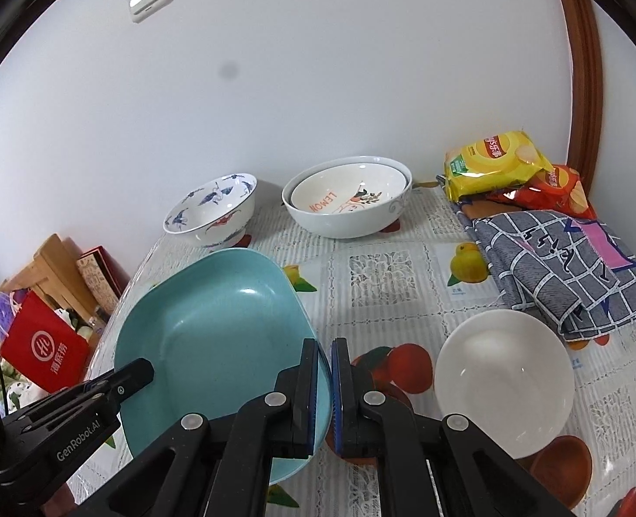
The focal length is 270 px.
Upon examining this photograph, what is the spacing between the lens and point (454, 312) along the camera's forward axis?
0.256m

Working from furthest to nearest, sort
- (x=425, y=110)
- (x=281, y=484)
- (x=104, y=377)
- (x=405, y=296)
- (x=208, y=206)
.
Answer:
(x=208, y=206) > (x=425, y=110) > (x=405, y=296) > (x=281, y=484) > (x=104, y=377)

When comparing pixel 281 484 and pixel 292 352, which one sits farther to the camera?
pixel 281 484

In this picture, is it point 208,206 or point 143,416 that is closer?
point 143,416

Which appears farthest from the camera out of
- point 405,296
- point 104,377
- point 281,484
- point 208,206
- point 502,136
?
point 208,206

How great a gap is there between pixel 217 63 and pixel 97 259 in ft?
2.095

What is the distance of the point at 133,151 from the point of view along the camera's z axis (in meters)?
0.458

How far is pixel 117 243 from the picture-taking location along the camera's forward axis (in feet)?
2.019

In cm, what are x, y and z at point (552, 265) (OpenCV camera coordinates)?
(27.5, 0.2, 22.7)

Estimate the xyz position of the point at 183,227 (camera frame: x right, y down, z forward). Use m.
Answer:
(-0.247, -0.060, 0.447)

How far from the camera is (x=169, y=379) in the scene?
15.3 cm

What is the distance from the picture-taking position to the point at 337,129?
436 mm

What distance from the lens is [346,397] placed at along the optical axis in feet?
0.243

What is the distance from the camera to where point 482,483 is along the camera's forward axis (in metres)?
0.035

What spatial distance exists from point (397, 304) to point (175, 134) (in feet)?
1.661

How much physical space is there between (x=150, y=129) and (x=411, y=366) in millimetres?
607

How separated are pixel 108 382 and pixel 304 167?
45.6 centimetres

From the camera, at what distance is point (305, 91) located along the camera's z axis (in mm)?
395

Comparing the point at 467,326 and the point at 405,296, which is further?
the point at 405,296

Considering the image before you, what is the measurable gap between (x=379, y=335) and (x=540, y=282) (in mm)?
174

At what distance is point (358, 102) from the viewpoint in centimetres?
40.1

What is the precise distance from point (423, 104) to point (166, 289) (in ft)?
1.526

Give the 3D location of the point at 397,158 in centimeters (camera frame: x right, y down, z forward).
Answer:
(14.4, -18.6, 45.8)
